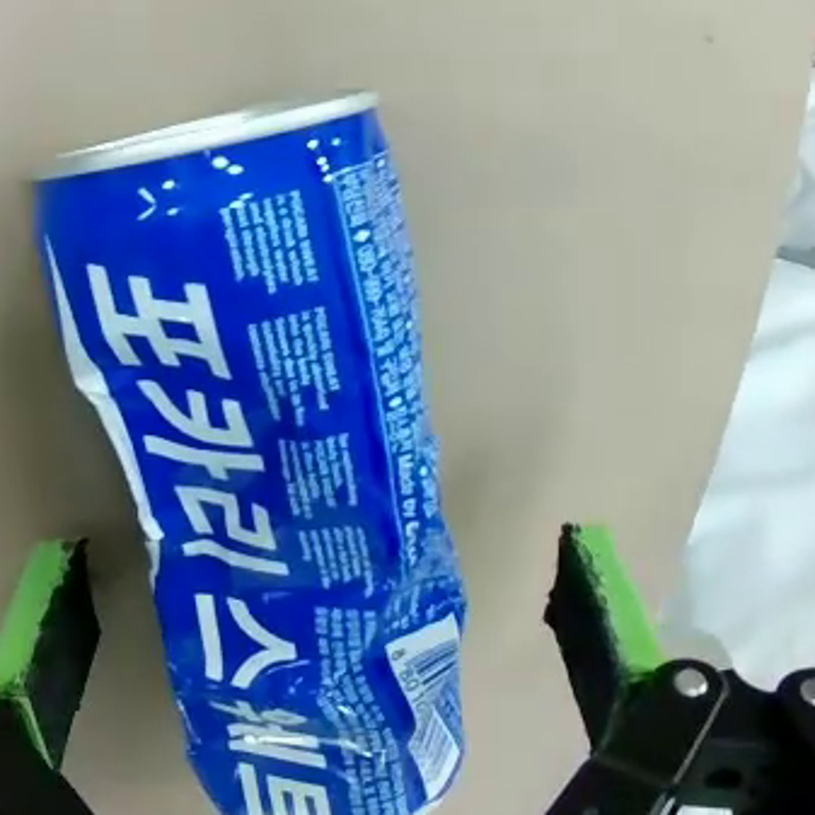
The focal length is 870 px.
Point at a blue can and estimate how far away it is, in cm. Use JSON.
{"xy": [228, 255], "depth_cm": 10.1}
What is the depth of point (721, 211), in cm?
20.0
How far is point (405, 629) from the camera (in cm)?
12.5
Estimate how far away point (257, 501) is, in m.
0.11
